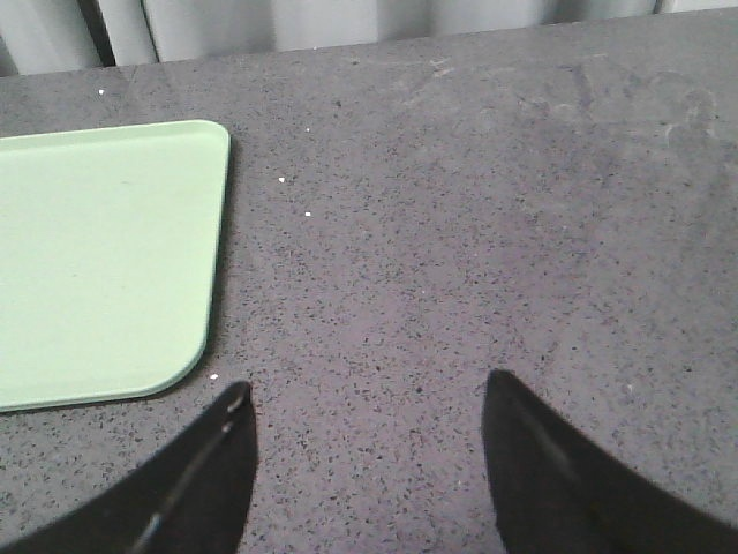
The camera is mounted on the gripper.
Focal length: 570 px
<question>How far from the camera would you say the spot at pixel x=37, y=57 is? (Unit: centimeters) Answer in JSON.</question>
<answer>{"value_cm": 58.2}</answer>
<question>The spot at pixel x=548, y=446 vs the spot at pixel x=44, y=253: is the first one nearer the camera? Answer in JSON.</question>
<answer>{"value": true}</answer>
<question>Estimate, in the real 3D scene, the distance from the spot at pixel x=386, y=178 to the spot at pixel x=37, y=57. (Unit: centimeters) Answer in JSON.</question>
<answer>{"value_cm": 40.3}</answer>
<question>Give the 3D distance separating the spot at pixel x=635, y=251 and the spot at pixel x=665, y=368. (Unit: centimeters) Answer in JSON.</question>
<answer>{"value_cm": 9.1}</answer>
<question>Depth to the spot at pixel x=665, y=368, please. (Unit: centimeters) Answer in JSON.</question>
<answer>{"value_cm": 31.6}</answer>
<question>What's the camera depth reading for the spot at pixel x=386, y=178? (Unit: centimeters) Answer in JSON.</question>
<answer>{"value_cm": 44.3}</answer>
